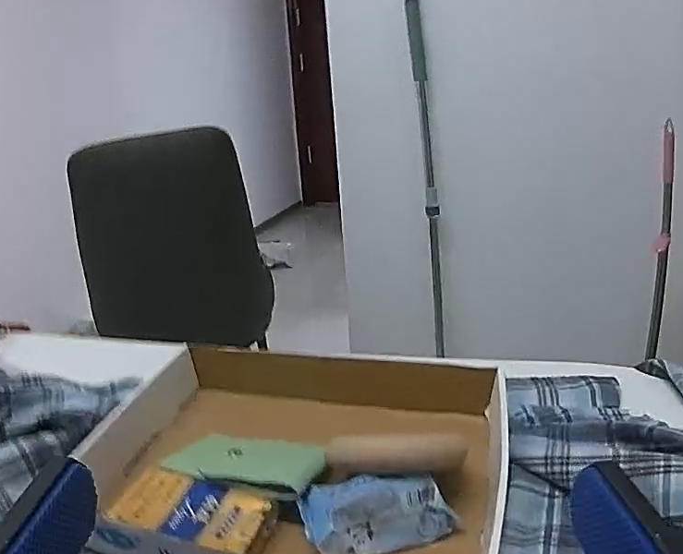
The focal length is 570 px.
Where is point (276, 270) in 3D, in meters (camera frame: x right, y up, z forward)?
(-0.357, 0.034, 3.131)

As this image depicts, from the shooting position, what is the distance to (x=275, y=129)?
3.942 m

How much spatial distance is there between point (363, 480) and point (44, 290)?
212.5 cm

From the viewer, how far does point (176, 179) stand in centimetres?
106.8

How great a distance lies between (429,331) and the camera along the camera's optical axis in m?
1.526

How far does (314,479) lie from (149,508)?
9.8 centimetres

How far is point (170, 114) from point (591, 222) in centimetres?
222.4

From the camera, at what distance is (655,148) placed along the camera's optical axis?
1.175 m

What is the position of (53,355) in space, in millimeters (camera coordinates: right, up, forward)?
(-303, -80, 540)

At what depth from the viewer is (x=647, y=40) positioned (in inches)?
43.20

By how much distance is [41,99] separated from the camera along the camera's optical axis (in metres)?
1.942

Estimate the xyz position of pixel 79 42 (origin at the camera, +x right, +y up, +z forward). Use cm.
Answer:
(-110.5, 101.1, 209.5)

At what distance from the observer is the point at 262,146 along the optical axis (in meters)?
3.783

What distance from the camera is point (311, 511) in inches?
11.18

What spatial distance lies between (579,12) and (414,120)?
19.35 inches

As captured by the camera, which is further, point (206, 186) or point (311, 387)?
point (206, 186)

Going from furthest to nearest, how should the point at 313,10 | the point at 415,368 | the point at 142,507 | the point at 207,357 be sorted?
the point at 313,10
the point at 207,357
the point at 415,368
the point at 142,507

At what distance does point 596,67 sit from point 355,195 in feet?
2.269

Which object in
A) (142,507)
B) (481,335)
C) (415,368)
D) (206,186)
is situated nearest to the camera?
(142,507)

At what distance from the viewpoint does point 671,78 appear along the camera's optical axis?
1.107 meters

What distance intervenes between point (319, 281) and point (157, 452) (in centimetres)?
258.6

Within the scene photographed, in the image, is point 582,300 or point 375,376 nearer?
point 375,376

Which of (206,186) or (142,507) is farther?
(206,186)
